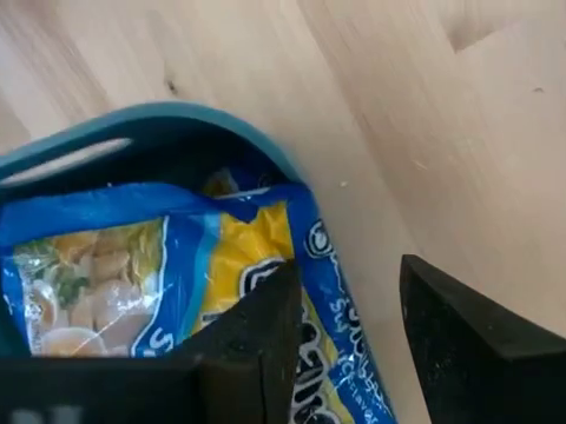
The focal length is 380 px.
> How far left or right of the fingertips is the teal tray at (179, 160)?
left by 0.066 m
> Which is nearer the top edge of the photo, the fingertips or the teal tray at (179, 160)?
the teal tray at (179, 160)
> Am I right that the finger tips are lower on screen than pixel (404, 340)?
no
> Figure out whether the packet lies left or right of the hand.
left
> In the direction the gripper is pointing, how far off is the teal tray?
approximately 0.058 m
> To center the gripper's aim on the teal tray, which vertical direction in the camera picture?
up
